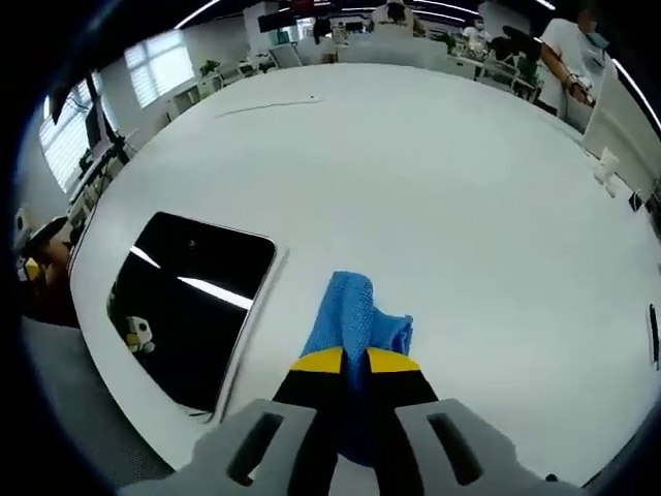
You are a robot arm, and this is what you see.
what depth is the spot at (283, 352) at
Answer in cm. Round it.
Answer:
about 12 cm
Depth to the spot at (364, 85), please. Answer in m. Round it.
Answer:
about 0.37 m
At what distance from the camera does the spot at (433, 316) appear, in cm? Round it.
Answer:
about 13 cm
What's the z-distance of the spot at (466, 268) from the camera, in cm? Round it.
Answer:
about 14 cm
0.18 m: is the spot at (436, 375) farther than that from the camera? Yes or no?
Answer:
no
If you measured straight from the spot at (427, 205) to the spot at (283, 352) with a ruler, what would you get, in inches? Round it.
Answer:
about 6 in
